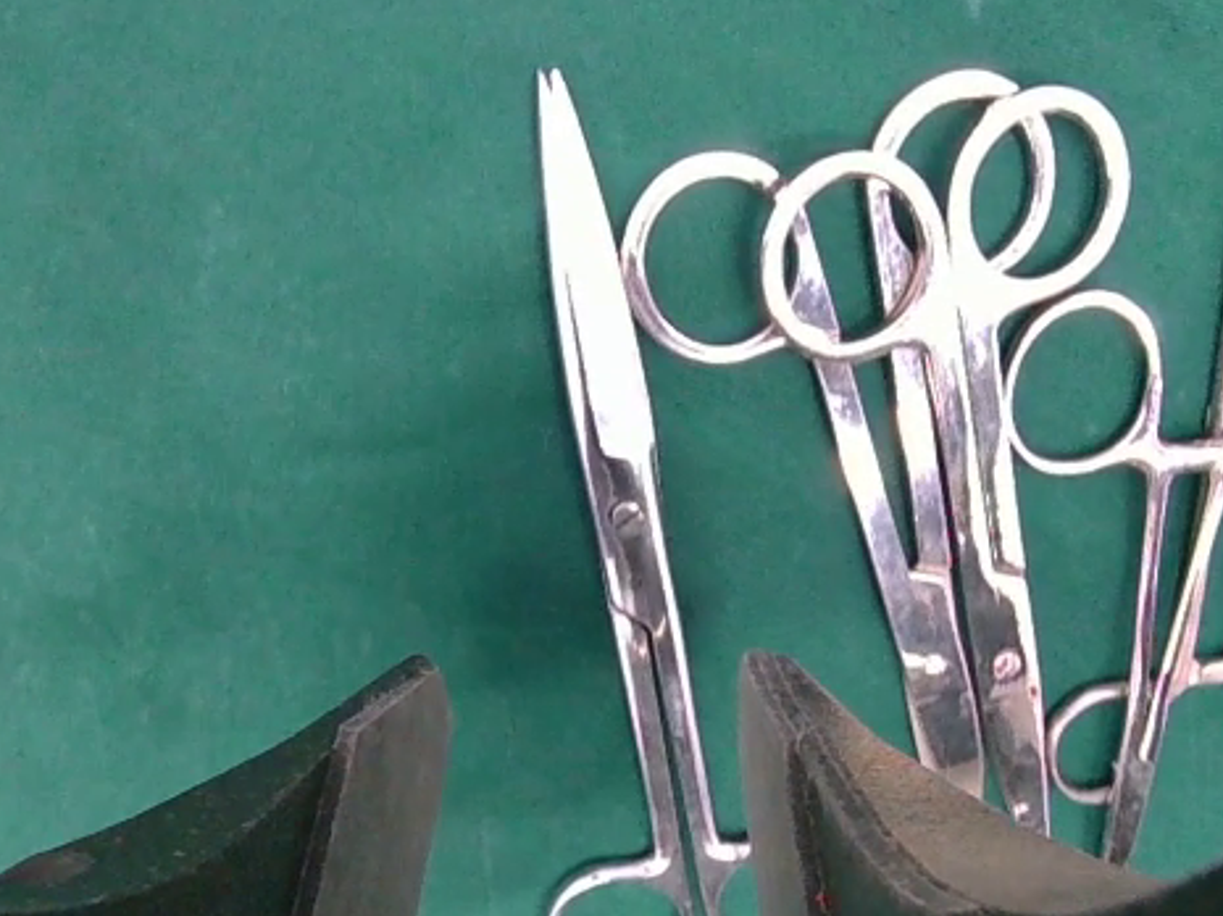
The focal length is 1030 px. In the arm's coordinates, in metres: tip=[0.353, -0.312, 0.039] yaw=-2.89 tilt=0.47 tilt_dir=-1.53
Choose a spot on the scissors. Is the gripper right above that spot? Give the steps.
Scissors: pixel (593, 314)
Going straight down, the gripper lands at: (583, 622)
Offset right in the picture ≈ 0.003 m
Offset up in the picture ≈ 0.050 m
Picture right, in the arm's axes = (cos(yaw), sin(yaw)) = (cos(-2.89), sin(-2.89)) = (-0.969, -0.249)
Picture up, in the arm's axes = (-sin(yaw), cos(yaw)) = (0.249, -0.969)
Move = offset right · picture right + offset up · picture up = 0.003 · (-0.969, -0.249) + 0.050 · (0.249, -0.969) = (0.010, -0.049) m
New position = tip + move = (0.353, -0.312) + (0.010, -0.049) = (0.363, -0.361) m
Distance to move = √(0.010² + (-0.049)²) = 0.050 m
Lined up (within 0.02 m)? 0.050 ≥ 0.02, so no
